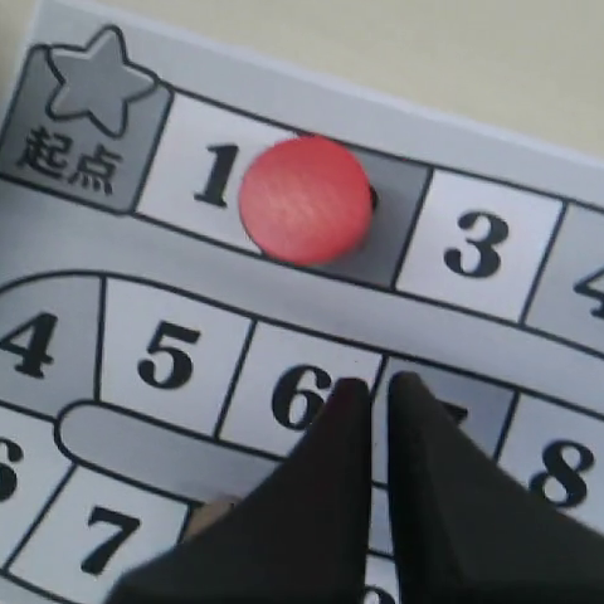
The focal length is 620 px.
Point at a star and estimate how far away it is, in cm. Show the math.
Position in the image: (101, 82)
Edges: (51, 62), (149, 93)
Size in the image = √((149 - 51)² + (93 - 62)²) = 103 px
Physical size ≈ 3.5 cm
Distance = focal length · physical size / size in the image = 620 · 3.5 / 103 = 21.1 cm
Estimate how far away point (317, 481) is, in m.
0.078
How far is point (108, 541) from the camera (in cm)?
21.5
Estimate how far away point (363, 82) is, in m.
0.211
